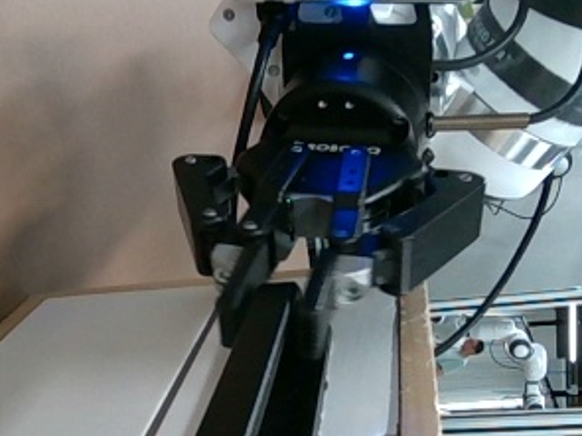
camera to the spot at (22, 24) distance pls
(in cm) 44.2 cm
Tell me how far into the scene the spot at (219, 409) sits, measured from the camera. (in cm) 19.5 cm
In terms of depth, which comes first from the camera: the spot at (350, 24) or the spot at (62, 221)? the spot at (350, 24)
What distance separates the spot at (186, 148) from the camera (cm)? 75.2 cm
